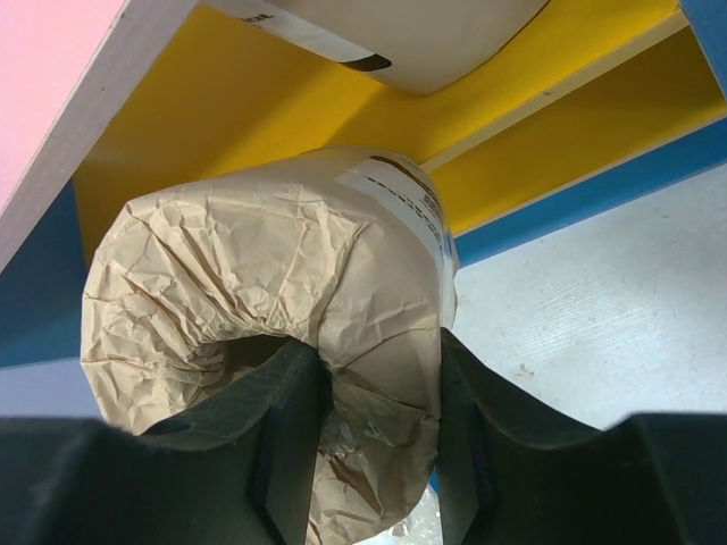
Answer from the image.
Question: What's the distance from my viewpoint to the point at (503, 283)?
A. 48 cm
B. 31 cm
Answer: A

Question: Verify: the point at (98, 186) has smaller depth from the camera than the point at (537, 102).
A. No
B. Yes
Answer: A

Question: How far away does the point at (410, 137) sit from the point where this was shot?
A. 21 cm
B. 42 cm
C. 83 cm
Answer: A

